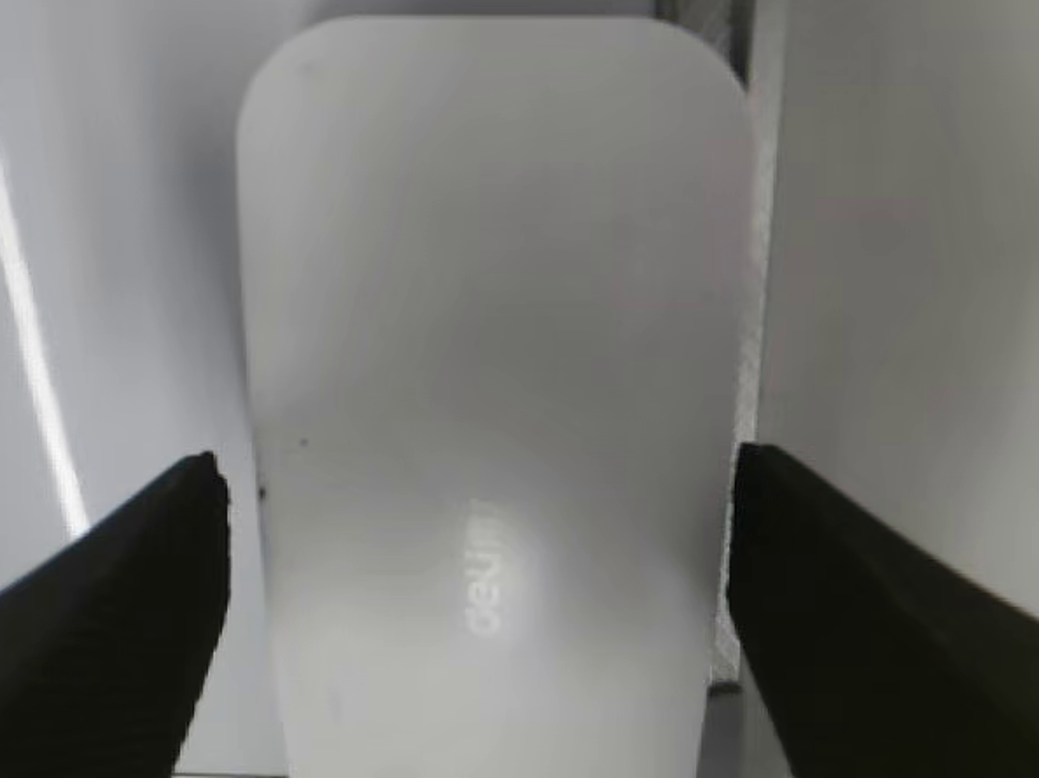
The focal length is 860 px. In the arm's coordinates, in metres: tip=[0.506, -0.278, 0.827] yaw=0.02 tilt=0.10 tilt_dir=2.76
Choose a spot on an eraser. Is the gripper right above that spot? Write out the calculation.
Eraser: at (490, 394)
Spot straight below the gripper: (475, 506)
Gap right in the picture: about 0.002 m
Gap up in the picture: about 0.018 m
Picture right, in the arm's axes = (cos(yaw), sin(yaw)) = (cos(0.02), sin(0.02)) = (1.000, 0.020)
Picture up, in the arm's axes = (-sin(yaw), cos(yaw)) = (-0.020, 1.000)
Move = gap right * picture right + gap up * picture up = 0.002 * (1.000, 0.020) + 0.018 * (-0.020, 1.000) = (0.002, 0.018) m
New position = tip + move = (0.506, -0.278) + (0.002, 0.018) = (0.508, -0.260) m
Length of the move = sqrt(0.002^2 + 0.018^2) = 0.018 m
Lined up (within 0.02 m)? 0.018 < 0.02, so yes
